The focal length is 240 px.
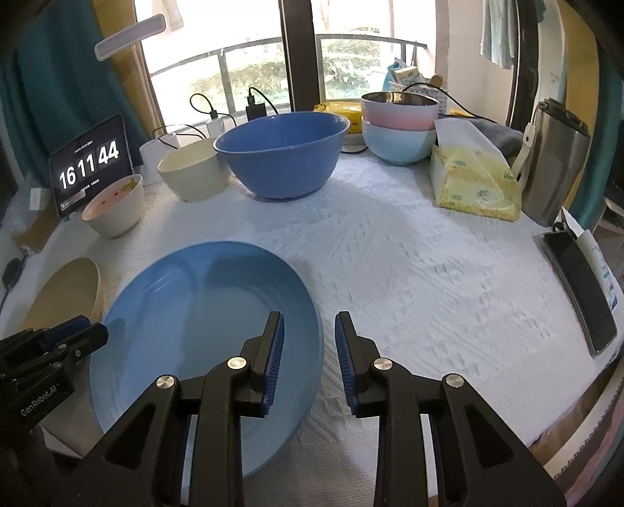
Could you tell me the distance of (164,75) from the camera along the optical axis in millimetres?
1276

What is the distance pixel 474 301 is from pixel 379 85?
2.27 metres

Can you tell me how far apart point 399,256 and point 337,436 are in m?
0.16

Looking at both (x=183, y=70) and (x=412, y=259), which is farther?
(x=183, y=70)

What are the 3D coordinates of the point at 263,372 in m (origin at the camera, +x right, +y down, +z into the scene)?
(-0.015, 0.040, 0.074)

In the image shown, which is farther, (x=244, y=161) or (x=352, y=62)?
(x=352, y=62)

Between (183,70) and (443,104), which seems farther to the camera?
(183,70)

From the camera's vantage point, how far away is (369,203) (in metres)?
0.27

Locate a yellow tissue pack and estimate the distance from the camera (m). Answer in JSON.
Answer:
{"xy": [474, 181], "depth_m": 0.222}

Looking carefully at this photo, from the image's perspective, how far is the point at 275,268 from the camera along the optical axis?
0.18m

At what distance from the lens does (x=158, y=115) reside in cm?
41.1

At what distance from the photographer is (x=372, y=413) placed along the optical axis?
0.07 meters

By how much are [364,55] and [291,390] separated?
7.599 ft

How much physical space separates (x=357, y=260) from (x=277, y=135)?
0.759 feet

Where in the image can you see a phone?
(581, 296)

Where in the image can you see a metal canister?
[554, 160]

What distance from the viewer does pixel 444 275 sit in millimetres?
188

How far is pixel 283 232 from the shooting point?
0.825 ft

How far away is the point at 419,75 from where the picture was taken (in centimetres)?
32.7

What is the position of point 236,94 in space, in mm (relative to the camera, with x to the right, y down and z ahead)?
(-591, -1305, 1578)
